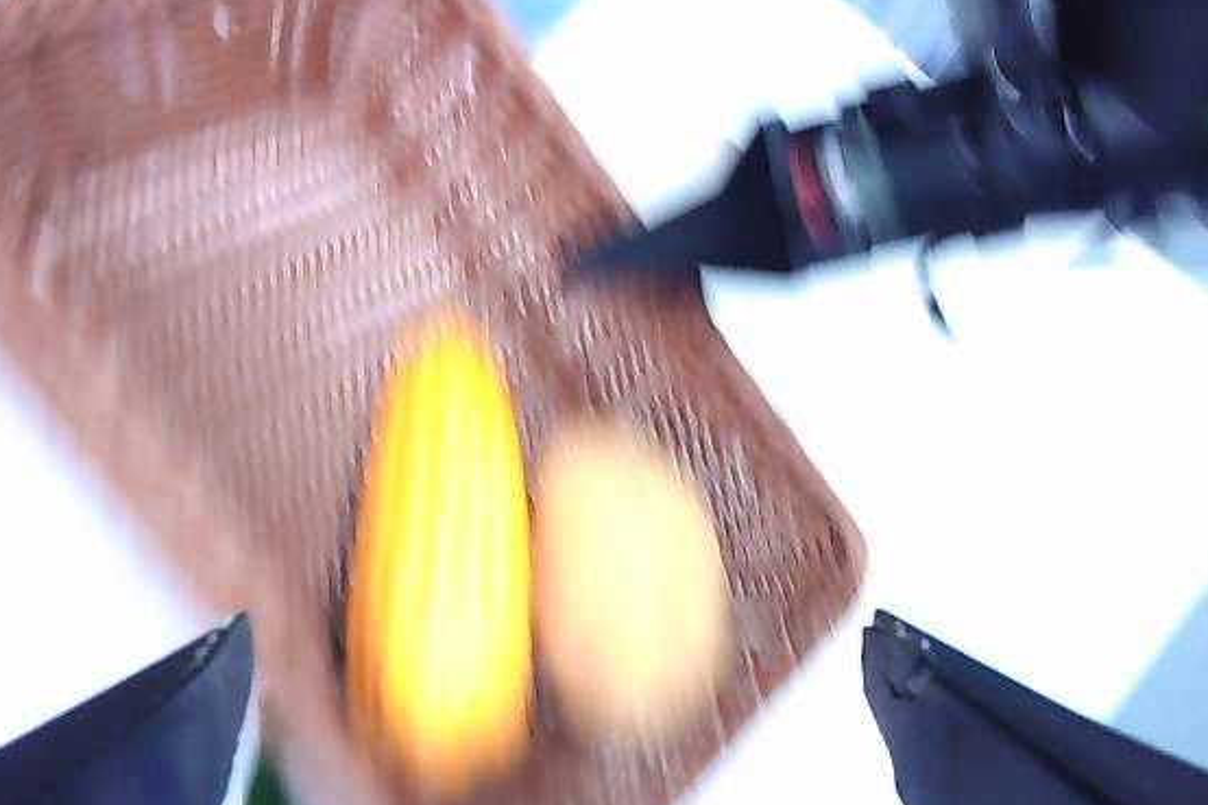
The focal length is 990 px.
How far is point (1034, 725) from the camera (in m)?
0.091
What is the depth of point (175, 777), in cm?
9.4
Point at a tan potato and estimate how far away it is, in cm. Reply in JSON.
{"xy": [629, 566], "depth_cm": 31.2}
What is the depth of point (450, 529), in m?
0.308
